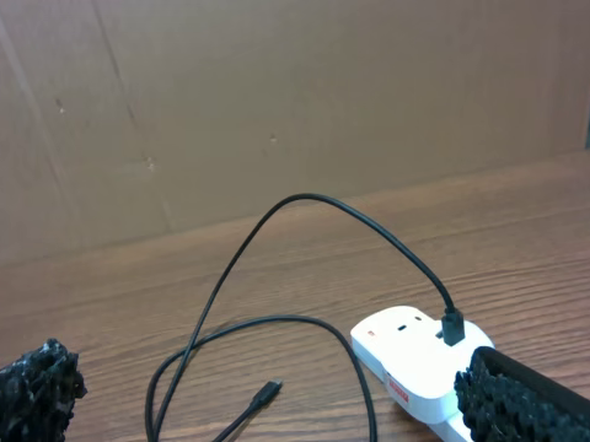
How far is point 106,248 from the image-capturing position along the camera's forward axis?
2.069 feet

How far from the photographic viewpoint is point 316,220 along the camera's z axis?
0.581 metres

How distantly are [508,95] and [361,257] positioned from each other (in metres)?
0.338

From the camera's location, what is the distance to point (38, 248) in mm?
640

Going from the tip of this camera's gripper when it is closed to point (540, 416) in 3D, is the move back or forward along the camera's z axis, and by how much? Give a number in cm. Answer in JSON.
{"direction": "back", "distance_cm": 2.2}

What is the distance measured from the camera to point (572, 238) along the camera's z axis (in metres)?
0.433

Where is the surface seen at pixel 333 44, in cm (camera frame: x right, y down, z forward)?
(5.2, -24.0, 54.3)

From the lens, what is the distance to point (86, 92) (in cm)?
54.8

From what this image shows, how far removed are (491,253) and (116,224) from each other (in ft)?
1.760

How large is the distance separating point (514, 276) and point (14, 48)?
2.206 ft

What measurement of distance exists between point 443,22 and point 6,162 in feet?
2.170

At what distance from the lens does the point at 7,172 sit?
23.07 inches

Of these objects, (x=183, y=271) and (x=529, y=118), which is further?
(x=529, y=118)

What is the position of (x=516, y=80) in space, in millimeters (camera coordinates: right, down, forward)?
(314, -200, 576)

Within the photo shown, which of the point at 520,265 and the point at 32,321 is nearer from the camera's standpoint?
the point at 520,265

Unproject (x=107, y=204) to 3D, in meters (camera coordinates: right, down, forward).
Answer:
(-0.297, -0.026, 0.617)

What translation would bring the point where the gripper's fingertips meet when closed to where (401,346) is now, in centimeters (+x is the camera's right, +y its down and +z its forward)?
(7.6, 5.1, 17.8)

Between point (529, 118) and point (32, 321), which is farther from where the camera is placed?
point (529, 118)

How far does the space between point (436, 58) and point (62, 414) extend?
0.597 m

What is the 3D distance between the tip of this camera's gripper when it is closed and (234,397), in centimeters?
25.5

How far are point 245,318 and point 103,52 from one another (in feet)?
1.345

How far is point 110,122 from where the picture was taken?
56.7 centimetres

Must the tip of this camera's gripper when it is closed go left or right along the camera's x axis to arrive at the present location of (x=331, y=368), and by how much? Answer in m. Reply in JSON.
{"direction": "right", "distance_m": 0.034}

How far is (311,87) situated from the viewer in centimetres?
56.4

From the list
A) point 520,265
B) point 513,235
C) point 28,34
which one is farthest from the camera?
point 28,34

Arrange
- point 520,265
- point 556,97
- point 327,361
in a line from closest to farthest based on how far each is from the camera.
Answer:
point 327,361 → point 520,265 → point 556,97

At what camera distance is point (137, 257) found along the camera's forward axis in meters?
0.582
